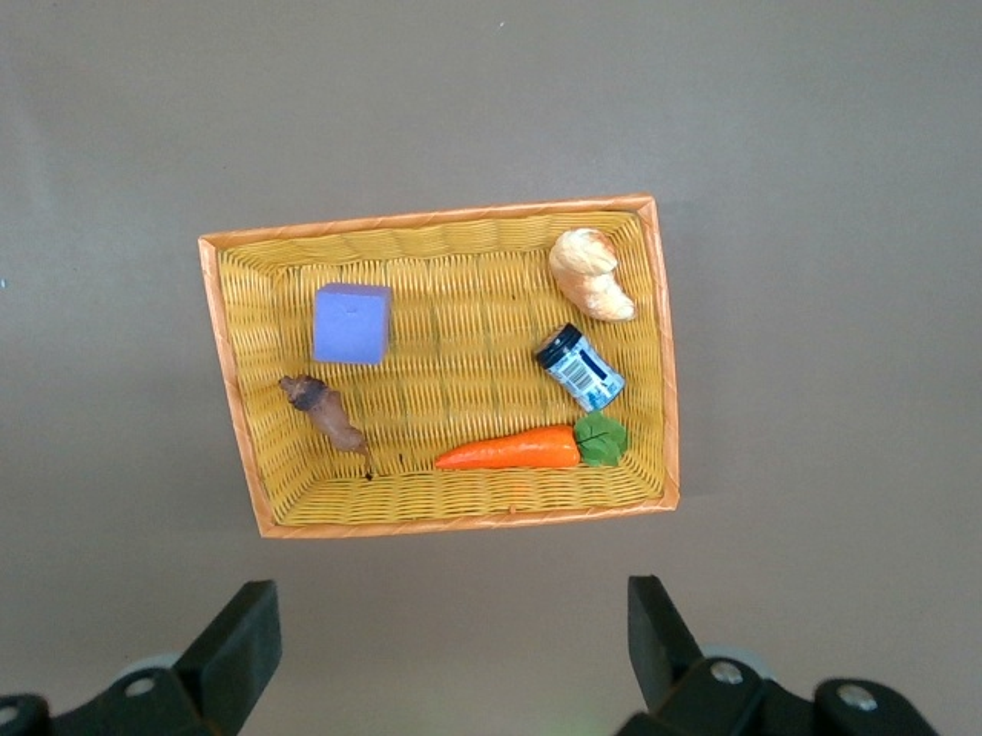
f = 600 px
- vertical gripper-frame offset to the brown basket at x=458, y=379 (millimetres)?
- up by 2 mm
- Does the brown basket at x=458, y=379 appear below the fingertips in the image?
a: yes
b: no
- b
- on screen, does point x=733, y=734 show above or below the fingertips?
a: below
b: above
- a
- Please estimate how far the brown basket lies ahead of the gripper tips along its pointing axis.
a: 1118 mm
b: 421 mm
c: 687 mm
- b
